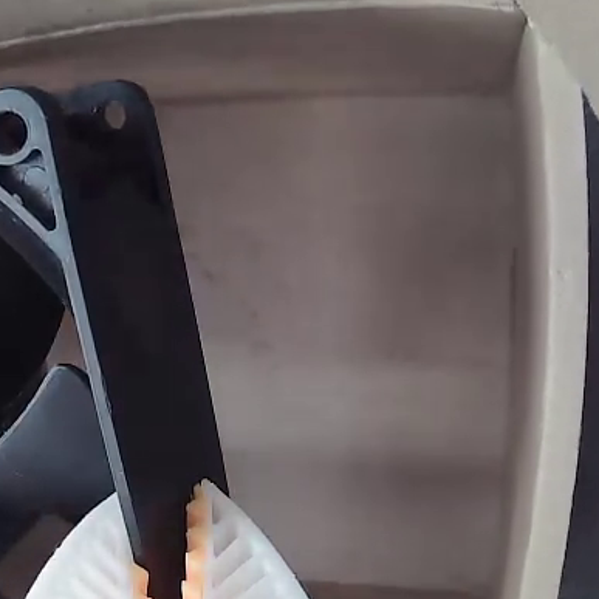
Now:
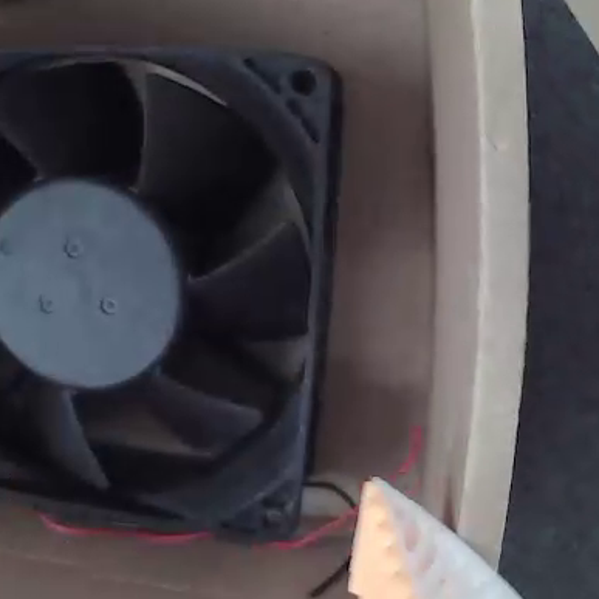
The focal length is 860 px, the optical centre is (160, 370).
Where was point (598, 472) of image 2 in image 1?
out of view
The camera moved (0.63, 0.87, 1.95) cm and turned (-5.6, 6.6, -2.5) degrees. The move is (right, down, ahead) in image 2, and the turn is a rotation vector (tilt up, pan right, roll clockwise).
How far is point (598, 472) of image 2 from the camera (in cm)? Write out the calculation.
Match in image 1: out of view, so can't triangulate
Depth: about 17.2 cm
